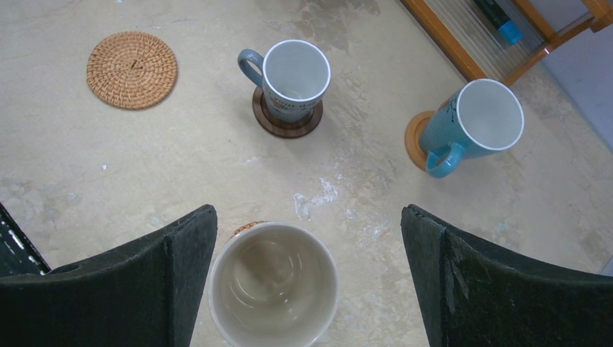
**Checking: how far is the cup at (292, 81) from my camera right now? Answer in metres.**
Approximately 0.334 m

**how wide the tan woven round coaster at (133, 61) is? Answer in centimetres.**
Approximately 9.8 cm

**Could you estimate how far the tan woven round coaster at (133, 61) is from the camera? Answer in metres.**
Approximately 0.367 m

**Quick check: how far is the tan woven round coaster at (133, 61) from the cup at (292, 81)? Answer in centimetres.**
Approximately 19.6 cm

